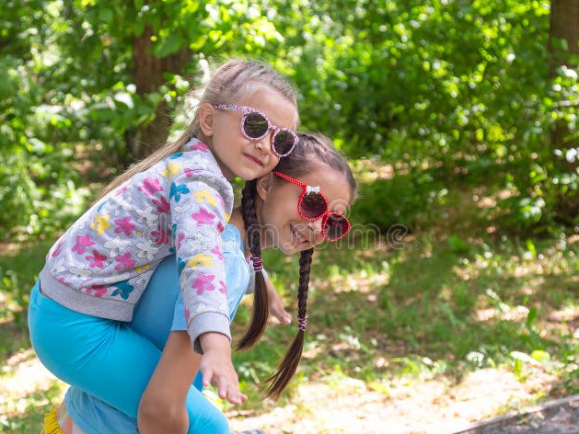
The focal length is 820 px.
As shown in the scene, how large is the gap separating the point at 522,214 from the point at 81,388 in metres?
4.92

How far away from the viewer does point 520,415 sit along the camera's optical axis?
3.76 m

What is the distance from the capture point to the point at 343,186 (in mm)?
2395

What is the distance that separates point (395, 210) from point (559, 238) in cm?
143

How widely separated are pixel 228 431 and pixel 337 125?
20.1 ft

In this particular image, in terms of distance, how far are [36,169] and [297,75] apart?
9.57 ft

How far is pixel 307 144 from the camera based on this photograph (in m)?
2.37

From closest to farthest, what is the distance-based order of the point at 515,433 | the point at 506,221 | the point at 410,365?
the point at 515,433, the point at 410,365, the point at 506,221

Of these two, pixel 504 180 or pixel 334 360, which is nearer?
pixel 334 360

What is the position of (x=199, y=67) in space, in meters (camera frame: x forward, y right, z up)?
(4.78, -0.53, 0.87)

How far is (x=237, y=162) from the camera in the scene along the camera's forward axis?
219 centimetres

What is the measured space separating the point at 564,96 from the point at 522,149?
0.70 meters

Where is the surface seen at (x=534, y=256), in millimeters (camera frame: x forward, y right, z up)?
(6207, 1848, -295)

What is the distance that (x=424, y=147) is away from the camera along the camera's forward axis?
759 centimetres

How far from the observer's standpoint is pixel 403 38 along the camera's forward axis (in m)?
7.88

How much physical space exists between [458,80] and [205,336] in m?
6.25

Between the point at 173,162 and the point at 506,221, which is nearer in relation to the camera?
the point at 173,162

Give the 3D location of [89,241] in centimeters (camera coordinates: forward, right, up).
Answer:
(201, -49, -6)

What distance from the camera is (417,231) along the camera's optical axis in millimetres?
7143

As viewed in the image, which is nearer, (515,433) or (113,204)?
(113,204)

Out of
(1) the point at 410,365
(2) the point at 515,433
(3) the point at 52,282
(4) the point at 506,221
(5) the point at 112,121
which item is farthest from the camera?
(4) the point at 506,221

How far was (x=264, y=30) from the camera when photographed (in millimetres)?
5200

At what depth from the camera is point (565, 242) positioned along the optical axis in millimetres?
6387
